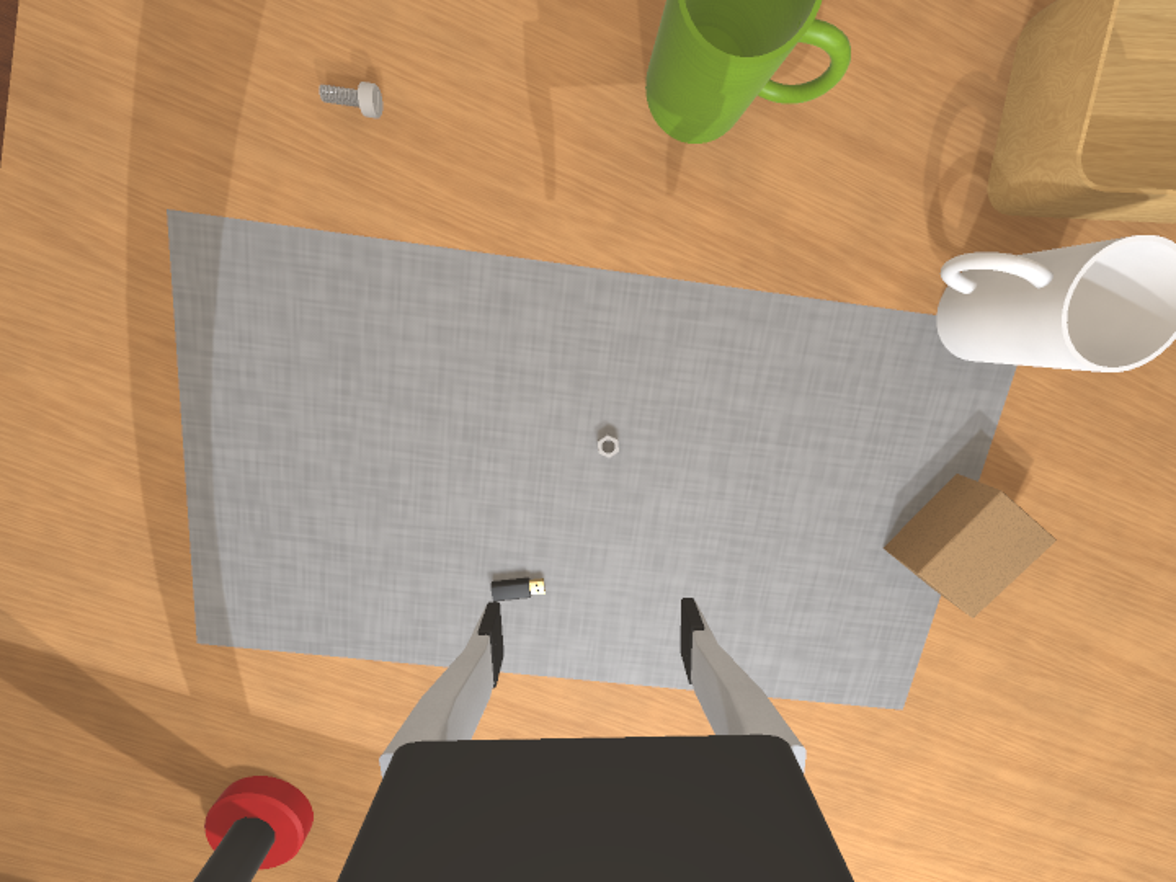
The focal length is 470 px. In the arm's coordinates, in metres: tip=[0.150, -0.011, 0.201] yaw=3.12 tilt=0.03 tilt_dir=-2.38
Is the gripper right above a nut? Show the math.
Nut: at (608, 453)
Where the gripper would land: (583, 466)
Offset right in the image ≈ 0.019 m
Offset up in the image ≈ 0.012 m
Image right, in the arm's axes = (cos(yaw), sin(yaw)) = (cos(3.12), sin(3.12)) = (-1.000, 0.022)
Image up, in the arm's axes = (-sin(yaw), cos(yaw)) = (-0.022, -1.000)
Move = offset right * image right + offset up * image up = 0.019 * (-1.000, 0.022) + 0.012 * (-0.022, -1.000) = (-0.019, -0.012) m
Target = tip + move = (0.150, -0.011) + (-0.019, -0.012) = (0.131, -0.023) m
Length of the move = sqrt((-0.019)^2 + (-0.012)^2) = 0.022 m
Lined up (within 0.02 m)? 0.022 >= 0.02, so no
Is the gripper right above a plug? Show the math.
Plug: at (516, 588)
Where the gripper would land: (583, 466)
Offset right in the image ≈ -0.059 m
Offset up in the image ≈ -0.103 m
Image right, in the arm's axes = (cos(yaw), sin(yaw)) = (cos(3.12), sin(3.12)) = (-1.000, 0.022)
Image up, in the arm's axes = (-sin(yaw), cos(yaw)) = (-0.022, -1.000)
Move = offset right * image right + offset up * image up = -0.059 * (-1.000, 0.022) + (-0.103) * (-0.022, -1.000) = (0.061, 0.102) m
Target = tip + move = (0.150, -0.011) + (0.061, 0.102) = (0.211, 0.091) m
Length of the move = sqrt(0.061^2 + 0.102^2) = 0.119 m
Lined up (within 0.02 m)? 0.119 >= 0.02, so no
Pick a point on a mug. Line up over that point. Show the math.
Mug: at (722, 84)
Where the gripper would land: (583, 466)
Offset right in the image ≈ 0.077 m
Offset up in the image ≈ 0.233 m
Image right, in the arm's axes = (cos(yaw), sin(yaw)) = (cos(3.12), sin(3.12)) = (-1.000, 0.022)
Image up, in the arm's axes = (-sin(yaw), cos(yaw)) = (-0.022, -1.000)
Move = offset right * image right + offset up * image up = 0.077 * (-1.000, 0.022) + 0.233 * (-0.022, -1.000) = (-0.082, -0.231) m
Target = tip + move = (0.150, -0.011) + (-0.082, -0.231) = (0.068, -0.242) m
Length of the move = sqrt((-0.082)^2 + (-0.231)^2) = 0.245 m
Already lined up (within 0.02 m)? 0.245 >= 0.02, so no
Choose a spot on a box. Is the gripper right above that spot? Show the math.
Box: at (969, 543)
Where the gripper would land: (583, 466)
Offset right in the image ≈ 0.289 m
Offset up in the image ≈ -0.056 m
Image right, in the arm's axes = (cos(yaw), sin(yaw)) = (cos(3.12), sin(3.12)) = (-1.000, 0.022)
Image up, in the arm's axes = (-sin(yaw), cos(yaw)) = (-0.022, -1.000)
Move = offset right * image right + offset up * image up = 0.289 * (-1.000, 0.022) + (-0.056) * (-0.022, -1.000) = (-0.288, 0.062) m
Target = tip + move = (0.150, -0.011) + (-0.288, 0.062) = (-0.138, 0.051) m
Length of the move = sqrt((-0.288)^2 + 0.062^2) = 0.295 m
Lined up (within 0.02 m)? 0.295 >= 0.02, so no
